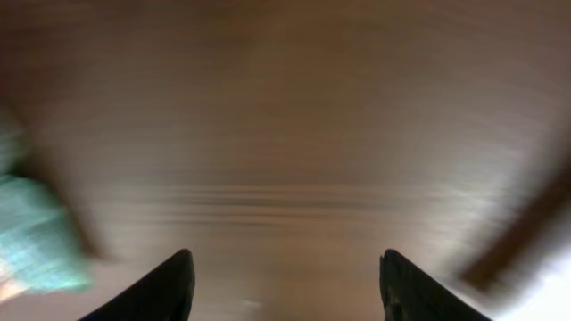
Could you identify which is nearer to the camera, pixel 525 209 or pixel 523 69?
pixel 523 69

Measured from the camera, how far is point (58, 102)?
0.217 metres

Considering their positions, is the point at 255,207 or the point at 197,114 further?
the point at 255,207

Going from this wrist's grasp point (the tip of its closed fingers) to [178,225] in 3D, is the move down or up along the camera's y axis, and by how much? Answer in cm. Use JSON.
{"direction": "down", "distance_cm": 2.1}

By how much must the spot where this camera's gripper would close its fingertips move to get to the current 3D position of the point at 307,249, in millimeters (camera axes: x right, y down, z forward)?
(19, 36, 134)

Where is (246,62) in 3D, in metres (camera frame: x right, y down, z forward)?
(-0.022, -0.059, 0.178)

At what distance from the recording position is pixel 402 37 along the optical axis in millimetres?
156

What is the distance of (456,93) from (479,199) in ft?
0.239

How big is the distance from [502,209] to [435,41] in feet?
0.385

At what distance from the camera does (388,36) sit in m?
0.157

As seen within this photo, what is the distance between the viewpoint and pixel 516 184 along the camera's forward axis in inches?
6.94

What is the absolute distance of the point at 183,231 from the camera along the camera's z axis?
0.247 meters

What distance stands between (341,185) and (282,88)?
0.077m

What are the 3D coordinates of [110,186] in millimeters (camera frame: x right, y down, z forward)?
(-145, 23, 242)

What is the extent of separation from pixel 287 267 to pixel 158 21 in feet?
0.668

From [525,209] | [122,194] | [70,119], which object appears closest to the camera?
[525,209]

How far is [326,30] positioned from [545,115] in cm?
12.9

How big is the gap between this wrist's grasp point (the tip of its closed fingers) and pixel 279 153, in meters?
0.111

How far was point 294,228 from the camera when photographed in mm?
223

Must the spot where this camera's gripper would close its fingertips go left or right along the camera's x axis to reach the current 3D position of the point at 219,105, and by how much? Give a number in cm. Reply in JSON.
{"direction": "left", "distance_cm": 4.2}

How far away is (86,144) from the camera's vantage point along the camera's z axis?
0.228 meters

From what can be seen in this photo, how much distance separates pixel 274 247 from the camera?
9.24 inches

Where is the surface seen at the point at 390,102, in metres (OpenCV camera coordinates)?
(0.064, -0.034, 0.171)

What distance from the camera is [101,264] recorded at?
289 mm

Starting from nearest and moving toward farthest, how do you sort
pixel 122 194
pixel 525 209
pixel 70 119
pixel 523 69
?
pixel 523 69
pixel 525 209
pixel 70 119
pixel 122 194

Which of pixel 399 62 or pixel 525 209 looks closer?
pixel 399 62

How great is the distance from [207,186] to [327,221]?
0.095 meters
